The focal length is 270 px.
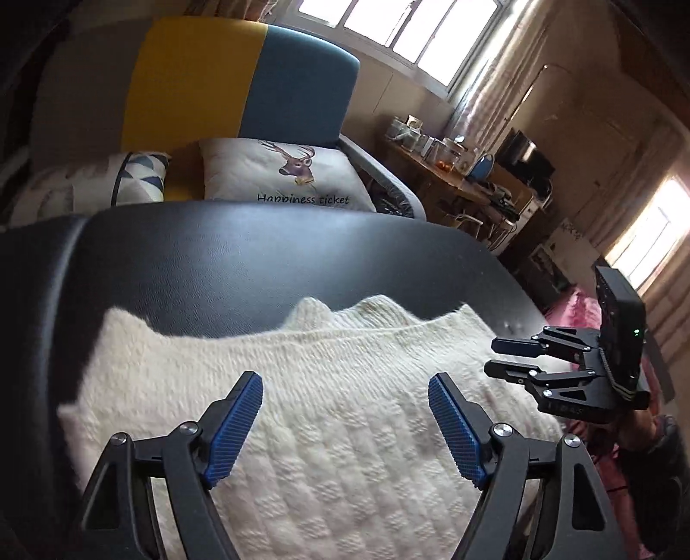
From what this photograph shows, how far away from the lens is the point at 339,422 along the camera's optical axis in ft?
0.521

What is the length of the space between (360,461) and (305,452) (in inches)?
1.39

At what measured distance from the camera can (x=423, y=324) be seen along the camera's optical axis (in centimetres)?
28.1

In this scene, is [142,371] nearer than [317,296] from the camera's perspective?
Yes

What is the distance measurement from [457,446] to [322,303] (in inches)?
8.04

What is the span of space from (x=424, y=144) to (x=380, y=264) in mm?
1093

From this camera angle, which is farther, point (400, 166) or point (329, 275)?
point (400, 166)

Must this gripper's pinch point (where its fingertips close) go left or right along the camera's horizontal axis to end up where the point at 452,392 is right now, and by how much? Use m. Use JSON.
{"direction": "right", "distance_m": 0.044}

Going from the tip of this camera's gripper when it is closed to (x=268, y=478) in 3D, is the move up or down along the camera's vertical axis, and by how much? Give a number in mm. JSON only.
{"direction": "down", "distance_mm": 59}

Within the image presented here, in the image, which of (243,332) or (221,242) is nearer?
(243,332)

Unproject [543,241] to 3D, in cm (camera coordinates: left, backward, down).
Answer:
(-203.7, -209.7, -60.9)

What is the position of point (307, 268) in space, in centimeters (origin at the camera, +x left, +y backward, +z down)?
(4.2, -30.5, -3.8)

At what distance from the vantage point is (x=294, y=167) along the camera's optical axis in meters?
0.659

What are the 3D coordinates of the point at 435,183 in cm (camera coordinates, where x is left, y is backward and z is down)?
(-39.5, -101.4, -50.9)

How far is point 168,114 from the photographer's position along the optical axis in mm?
491

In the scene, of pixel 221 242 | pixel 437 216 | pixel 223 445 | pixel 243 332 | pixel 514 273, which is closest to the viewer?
pixel 223 445

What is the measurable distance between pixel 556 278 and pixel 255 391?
2883 millimetres

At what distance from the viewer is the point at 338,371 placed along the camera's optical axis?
0.637 ft

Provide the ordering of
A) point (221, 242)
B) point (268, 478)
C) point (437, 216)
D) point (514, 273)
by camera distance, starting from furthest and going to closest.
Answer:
point (514, 273) > point (437, 216) > point (221, 242) > point (268, 478)

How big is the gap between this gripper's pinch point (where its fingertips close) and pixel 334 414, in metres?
0.050

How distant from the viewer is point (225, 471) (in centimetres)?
6.7

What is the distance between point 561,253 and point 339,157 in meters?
2.513

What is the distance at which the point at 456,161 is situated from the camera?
1196 mm

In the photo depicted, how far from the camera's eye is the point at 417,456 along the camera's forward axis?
159 mm

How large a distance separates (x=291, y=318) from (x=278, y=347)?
5.7cm

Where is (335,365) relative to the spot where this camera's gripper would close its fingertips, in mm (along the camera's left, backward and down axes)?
(6, -68, 14)

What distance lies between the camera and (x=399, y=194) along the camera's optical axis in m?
0.704
